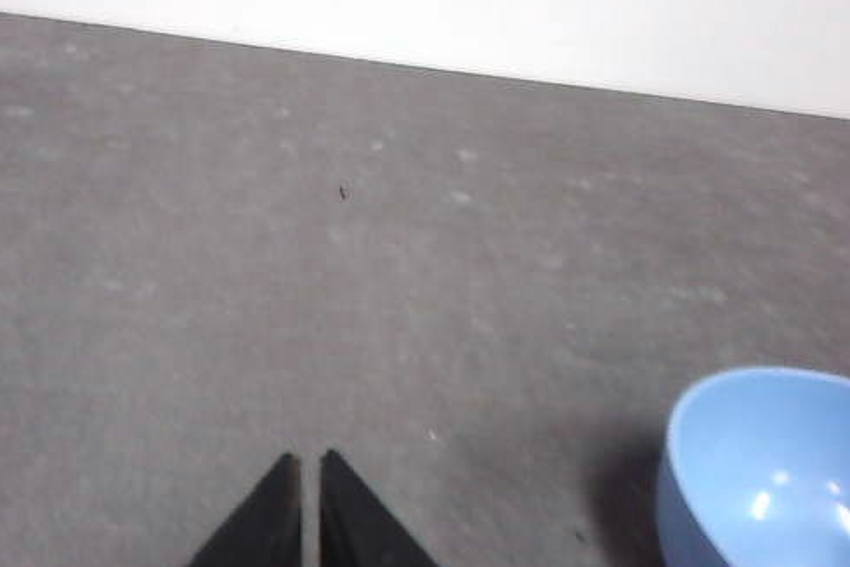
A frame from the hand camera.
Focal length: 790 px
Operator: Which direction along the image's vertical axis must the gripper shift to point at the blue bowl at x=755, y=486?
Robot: down
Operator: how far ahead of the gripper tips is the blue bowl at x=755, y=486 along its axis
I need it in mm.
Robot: 133
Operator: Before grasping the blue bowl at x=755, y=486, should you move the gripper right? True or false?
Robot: true
